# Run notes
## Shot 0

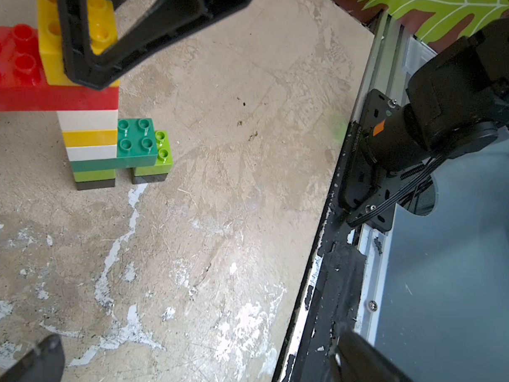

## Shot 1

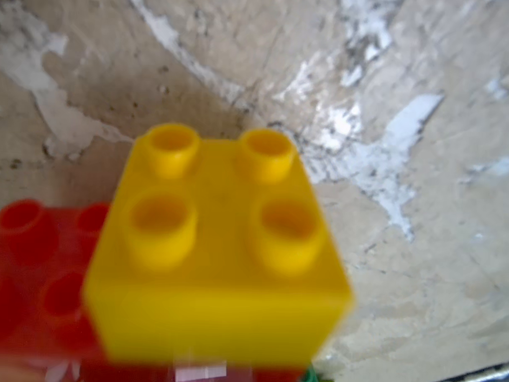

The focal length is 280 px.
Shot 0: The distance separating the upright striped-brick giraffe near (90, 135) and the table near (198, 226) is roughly 136 millimeters.
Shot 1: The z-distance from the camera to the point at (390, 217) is 90 millimeters.
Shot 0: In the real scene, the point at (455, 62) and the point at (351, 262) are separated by 204 millimeters, point to point.
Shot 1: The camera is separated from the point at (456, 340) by 133 millimeters.
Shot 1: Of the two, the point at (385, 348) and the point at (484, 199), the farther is the point at (385, 348).
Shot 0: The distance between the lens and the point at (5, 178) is 200 millimeters.
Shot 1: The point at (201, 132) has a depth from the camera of 67 millimeters.
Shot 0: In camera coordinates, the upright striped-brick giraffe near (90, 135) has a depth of 156 millimeters.
